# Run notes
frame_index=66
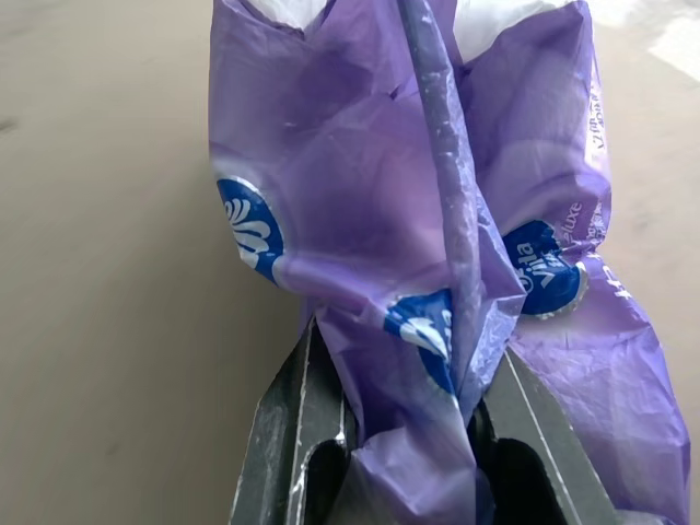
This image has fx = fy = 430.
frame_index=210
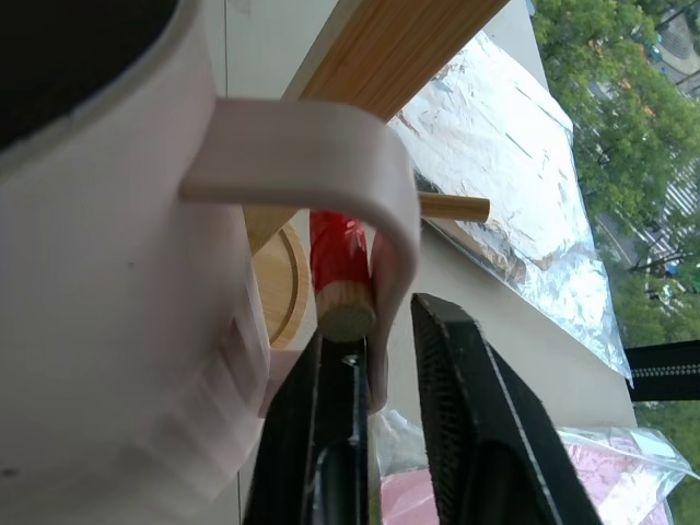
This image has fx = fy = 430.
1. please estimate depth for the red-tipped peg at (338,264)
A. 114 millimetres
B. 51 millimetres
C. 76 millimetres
C
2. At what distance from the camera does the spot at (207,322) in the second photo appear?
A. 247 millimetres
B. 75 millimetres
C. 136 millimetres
B
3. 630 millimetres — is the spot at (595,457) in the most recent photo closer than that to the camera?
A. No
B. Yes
B
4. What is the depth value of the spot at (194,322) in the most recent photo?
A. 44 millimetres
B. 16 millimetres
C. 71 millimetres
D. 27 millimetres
C
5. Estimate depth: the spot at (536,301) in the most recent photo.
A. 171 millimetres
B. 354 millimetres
B
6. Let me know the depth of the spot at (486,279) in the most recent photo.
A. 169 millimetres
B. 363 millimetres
B
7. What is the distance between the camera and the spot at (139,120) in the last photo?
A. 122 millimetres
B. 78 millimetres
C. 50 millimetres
C
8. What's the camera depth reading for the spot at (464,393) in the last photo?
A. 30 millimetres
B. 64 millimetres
B
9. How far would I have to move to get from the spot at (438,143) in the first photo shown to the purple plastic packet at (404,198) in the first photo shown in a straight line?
11 millimetres
